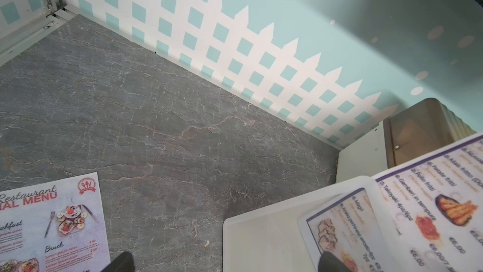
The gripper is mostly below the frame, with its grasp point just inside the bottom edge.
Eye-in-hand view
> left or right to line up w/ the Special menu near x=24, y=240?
Left.
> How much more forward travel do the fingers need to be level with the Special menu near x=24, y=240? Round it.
Around 4 in.
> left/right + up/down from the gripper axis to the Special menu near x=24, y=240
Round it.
Left by 9 in; down by 4 in.
